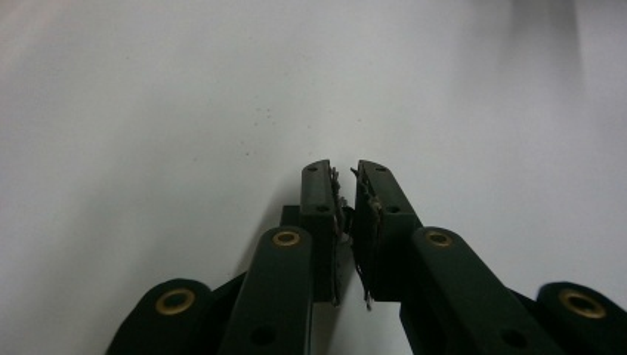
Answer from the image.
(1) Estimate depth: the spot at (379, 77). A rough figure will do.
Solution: 146mm
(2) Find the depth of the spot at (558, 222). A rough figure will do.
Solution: 126mm
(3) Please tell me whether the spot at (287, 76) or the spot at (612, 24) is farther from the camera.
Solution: The spot at (612, 24)
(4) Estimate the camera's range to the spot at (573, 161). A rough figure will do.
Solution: 140mm
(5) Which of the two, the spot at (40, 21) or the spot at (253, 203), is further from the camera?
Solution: The spot at (40, 21)
